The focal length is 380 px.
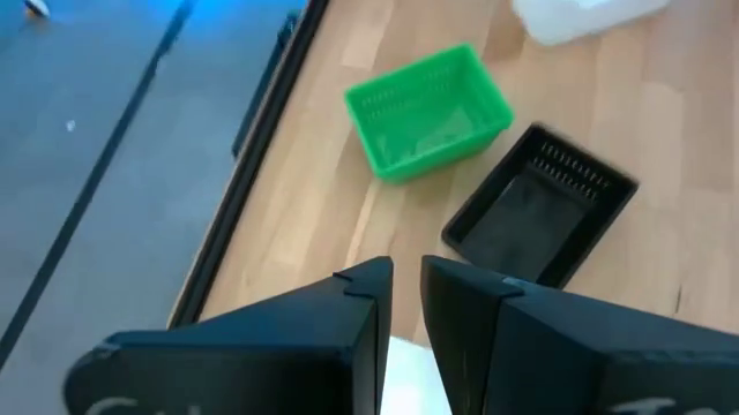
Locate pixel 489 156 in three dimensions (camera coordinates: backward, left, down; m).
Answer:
(-0.438, -0.136, -0.065)

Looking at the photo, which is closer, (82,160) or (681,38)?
(681,38)

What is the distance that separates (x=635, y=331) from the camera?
0.155 ft

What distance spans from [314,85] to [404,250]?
0.263 m

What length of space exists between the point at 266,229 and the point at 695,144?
49.6cm

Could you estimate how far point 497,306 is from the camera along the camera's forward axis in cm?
6.3

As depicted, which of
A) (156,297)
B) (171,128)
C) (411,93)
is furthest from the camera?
(171,128)

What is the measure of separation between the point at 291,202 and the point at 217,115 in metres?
1.253

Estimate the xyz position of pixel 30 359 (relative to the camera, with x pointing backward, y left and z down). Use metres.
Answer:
(-1.289, 1.191, 0.514)

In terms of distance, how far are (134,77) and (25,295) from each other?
984 millimetres

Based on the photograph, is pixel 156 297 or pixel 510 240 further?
pixel 156 297

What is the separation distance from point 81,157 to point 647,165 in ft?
6.275

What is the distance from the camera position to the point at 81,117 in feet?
5.335

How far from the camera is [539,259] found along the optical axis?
0.379 metres

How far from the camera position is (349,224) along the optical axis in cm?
43.2

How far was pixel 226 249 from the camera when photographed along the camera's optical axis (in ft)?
1.454

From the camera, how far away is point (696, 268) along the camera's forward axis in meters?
0.366

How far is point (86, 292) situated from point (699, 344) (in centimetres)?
170.5

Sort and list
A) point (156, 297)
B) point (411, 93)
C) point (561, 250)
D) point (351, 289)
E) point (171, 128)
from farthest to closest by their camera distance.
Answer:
1. point (171, 128)
2. point (156, 297)
3. point (411, 93)
4. point (561, 250)
5. point (351, 289)

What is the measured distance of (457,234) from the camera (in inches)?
14.92

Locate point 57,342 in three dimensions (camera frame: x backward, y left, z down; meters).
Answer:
(-1.291, 1.103, 0.459)

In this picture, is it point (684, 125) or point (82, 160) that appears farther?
point (82, 160)

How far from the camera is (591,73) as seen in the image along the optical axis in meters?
0.459
